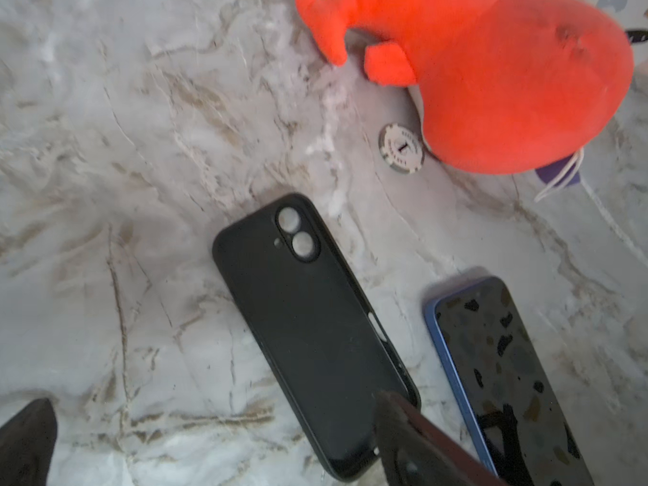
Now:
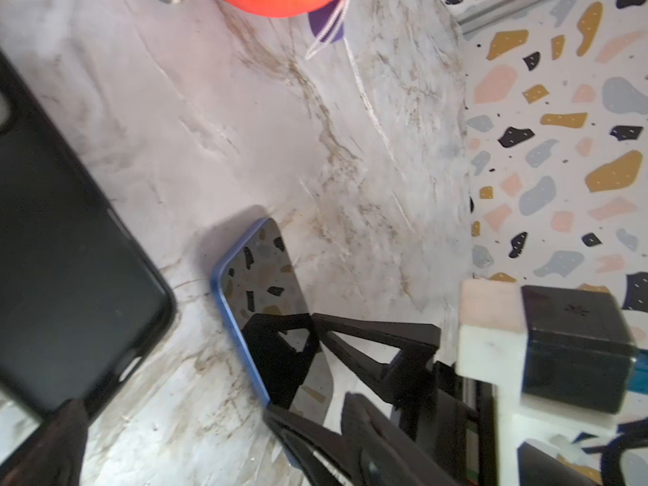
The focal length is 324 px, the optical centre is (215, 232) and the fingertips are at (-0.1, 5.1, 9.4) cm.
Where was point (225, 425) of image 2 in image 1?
out of view
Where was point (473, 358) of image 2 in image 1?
out of view
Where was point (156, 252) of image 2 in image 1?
[400, 354]
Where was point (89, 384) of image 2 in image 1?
[349, 450]
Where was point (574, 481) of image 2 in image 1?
out of view
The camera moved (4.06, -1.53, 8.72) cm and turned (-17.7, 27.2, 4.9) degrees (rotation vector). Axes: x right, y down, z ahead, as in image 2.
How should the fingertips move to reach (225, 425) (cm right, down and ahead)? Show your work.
Same point in image 1: out of view, so can't triangulate
Depth by eye ~ 19.3 cm
Right of the camera ~ 0.6 cm
Down from the camera ~ 10.7 cm
From the fingertips = (right, down, depth) - fingertips = (0.6, 10.7, 19.3) - (-0.1, 5.1, 9.4) = (0.7, 5.6, 9.9) cm
Would closing now pinch that exact spot? no
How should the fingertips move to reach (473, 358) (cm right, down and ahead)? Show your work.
Same point in image 1: out of view, so can't triangulate
Depth by eye ~ 12.4 cm
Right of the camera ~ 9.9 cm
Down from the camera ~ 4.5 cm
From the fingertips = (right, down, depth) - fingertips = (9.9, 4.5, 12.4) - (-0.1, 5.1, 9.4) = (10.0, -0.6, 3.0) cm
Would closing now pinch that exact spot? no
